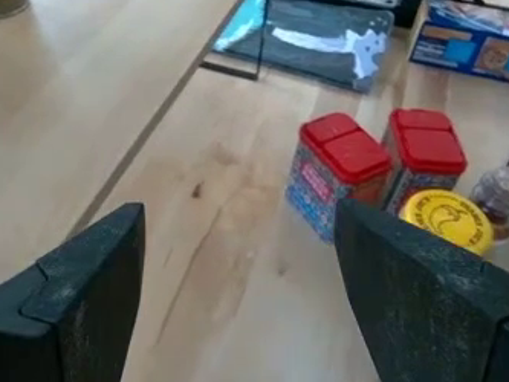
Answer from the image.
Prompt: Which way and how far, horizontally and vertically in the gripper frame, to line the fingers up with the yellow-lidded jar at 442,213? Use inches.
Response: Shift 5.5in right and 3.4in down.

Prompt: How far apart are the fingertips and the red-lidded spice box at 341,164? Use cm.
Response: Estimated at 26.5cm.

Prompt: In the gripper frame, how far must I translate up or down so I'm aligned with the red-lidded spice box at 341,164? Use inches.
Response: Move 3.4in down.

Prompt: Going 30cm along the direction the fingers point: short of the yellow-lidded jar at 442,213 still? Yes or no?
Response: no

